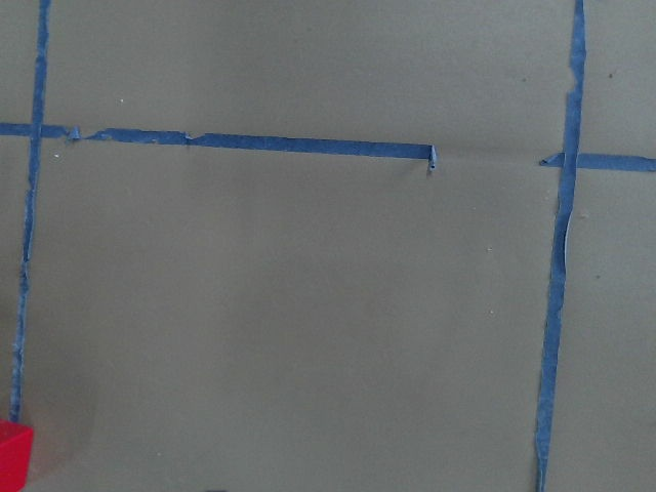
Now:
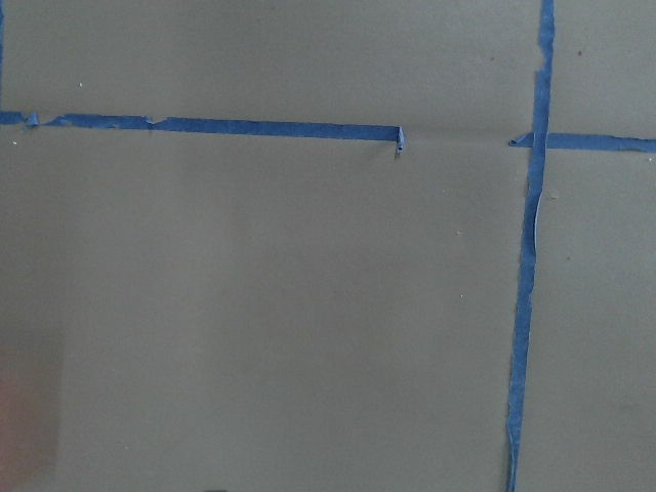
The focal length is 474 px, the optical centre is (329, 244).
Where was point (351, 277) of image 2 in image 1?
[382, 291]
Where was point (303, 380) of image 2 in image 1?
[334, 392]
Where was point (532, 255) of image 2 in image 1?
[562, 273]
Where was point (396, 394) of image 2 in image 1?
[425, 407]
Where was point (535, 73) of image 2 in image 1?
[566, 94]
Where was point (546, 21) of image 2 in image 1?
[577, 44]
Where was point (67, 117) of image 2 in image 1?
[107, 131]
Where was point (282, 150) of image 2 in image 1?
[316, 166]
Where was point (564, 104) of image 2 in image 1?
[595, 125]
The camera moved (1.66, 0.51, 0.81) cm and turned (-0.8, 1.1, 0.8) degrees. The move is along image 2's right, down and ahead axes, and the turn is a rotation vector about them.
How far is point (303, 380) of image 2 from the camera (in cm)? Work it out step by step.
In image 1: (334, 392)
Lens distortion: small
Without the rotation = (334, 392) rotated by (0.8, -1.1, -0.8) degrees = (327, 385)
Shift in x = 327 - 303 = 24 px
Pixels from centre = 327 - 329 = -2 px
Depth = (focal length * move right - pixels from centre * move ahead) / shift = (474 * 1.66 - (-2) * 0.81) / 24 = (786.84 - (-1.62)) / 24 = 788.46 / 24 = 32.9 cm
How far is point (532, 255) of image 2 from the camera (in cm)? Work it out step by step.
In image 1: (562, 273)
Lens distortion: small
Without the rotation = (562, 273) rotated by (0.8, -1.1, -0.8) degrees = (551, 263)
Shift in x = 551 - 532 = 19 px
Pixels from centre = 551 - 329 = 222 px
Depth = (focal length * move right - pixels from centre * move ahead) / shift = (474 * 1.66 - 222 * 0.81) / 19 = (786.84 - 179.82) / 19 = 607.02 / 19 = 31.9 cm
